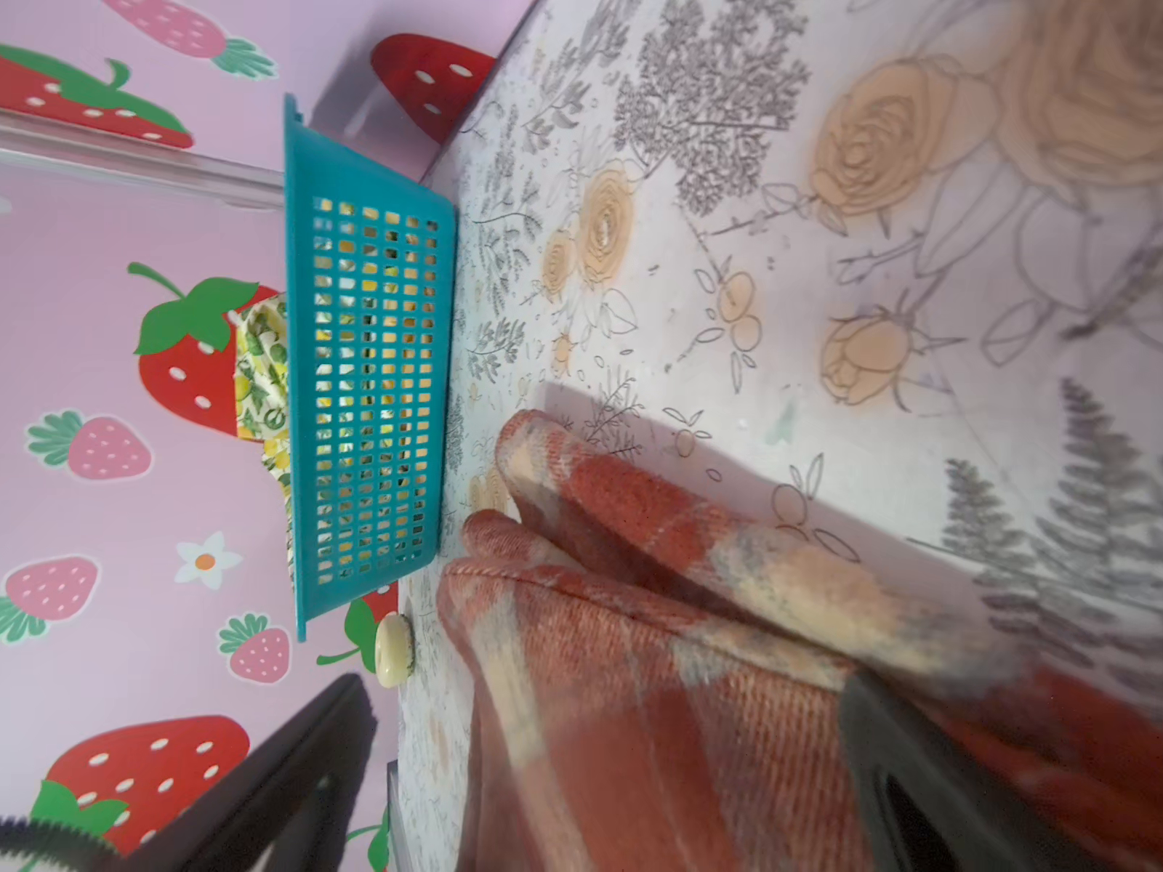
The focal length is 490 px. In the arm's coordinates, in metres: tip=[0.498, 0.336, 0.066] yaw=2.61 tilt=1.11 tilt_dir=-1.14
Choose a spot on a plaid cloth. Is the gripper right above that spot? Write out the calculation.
Plaid cloth: pixel (661, 637)
Where the gripper would land: (711, 670)
Error right in the image ≈ -0.015 m
Error up in the image ≈ 0.003 m
Image right, in the arm's axes = (cos(yaw), sin(yaw)) = (cos(2.61), sin(2.61)) = (-0.862, 0.507)
Image up, in the arm's axes = (-sin(yaw), cos(yaw)) = (-0.507, -0.862)
Move = error right * image right + error up * image up = -0.015 * (-0.862, 0.507) + 0.003 * (-0.507, -0.862) = (0.011, -0.010) m
Goal = tip + move = (0.498, 0.336) + (0.011, -0.010) = (0.509, 0.326) m
Distance to move = sqrt(0.011^2 + (-0.010)^2) = 0.015 m
Lined up (within 0.02 m)? 0.015 < 0.02, so yes
